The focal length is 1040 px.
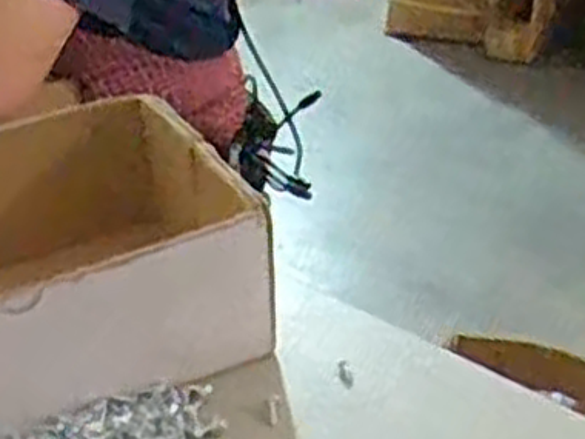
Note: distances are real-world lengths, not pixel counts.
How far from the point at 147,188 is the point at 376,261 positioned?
160.3 centimetres

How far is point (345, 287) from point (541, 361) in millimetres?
1104

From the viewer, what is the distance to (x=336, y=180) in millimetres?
2194

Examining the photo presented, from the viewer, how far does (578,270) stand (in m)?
2.161

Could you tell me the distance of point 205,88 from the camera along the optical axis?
112.1 centimetres

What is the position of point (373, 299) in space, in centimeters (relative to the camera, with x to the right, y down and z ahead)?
(16.8, 16.8, 221.1)

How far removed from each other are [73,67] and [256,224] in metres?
0.579

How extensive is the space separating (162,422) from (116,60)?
2.021 feet

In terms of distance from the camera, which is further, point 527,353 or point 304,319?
point 527,353

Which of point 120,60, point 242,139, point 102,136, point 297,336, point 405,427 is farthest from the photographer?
point 242,139

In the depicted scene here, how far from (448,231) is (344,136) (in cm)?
29.8

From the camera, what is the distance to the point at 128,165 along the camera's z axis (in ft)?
2.062

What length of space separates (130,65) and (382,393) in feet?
2.051

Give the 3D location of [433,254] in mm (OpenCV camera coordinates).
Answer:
(290, 74, 2201)

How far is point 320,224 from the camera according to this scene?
215.8cm

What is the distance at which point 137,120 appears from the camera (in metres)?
0.622

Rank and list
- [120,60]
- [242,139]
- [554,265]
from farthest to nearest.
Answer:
[554,265] → [242,139] → [120,60]

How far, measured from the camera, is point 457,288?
2.179 m

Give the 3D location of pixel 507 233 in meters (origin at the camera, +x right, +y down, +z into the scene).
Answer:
(0.431, 0.028, 2.160)

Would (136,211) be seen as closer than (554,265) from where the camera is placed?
Yes

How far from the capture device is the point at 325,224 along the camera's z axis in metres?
2.165

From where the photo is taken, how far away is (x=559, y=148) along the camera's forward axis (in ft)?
8.080

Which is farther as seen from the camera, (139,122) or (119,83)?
(119,83)
